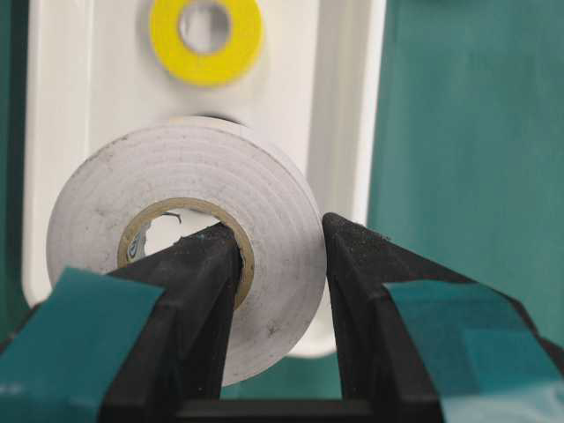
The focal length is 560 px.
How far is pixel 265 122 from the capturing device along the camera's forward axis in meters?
0.395

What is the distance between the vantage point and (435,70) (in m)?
0.384

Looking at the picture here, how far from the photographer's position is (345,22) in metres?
0.378

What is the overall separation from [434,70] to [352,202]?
0.112 m

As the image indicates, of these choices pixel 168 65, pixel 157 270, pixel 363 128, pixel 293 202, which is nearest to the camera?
pixel 157 270

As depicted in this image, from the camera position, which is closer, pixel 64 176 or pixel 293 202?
pixel 293 202

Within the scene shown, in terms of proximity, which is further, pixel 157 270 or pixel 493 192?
pixel 493 192

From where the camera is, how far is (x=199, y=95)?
0.396m

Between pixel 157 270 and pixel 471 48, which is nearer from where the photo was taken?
pixel 157 270

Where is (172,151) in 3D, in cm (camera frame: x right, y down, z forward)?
(-2.5, -1.4, 13.9)

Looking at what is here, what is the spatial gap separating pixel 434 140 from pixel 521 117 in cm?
6.0

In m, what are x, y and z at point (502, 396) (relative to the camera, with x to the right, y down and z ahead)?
(0.029, 0.024, 0.070)

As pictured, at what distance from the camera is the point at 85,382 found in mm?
71

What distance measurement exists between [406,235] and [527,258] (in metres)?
0.085

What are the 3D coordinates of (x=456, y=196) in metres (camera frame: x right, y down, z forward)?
(0.128, -0.008, 0.392)

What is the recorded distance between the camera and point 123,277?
0.105 metres

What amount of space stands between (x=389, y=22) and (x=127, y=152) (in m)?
0.293

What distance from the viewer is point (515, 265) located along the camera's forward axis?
393 mm

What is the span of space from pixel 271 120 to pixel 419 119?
0.103 metres

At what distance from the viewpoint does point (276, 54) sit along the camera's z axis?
1.276 feet

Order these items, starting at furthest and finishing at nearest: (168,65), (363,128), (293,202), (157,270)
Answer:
(168,65)
(363,128)
(293,202)
(157,270)

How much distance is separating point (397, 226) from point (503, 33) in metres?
0.150

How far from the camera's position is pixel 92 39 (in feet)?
1.302
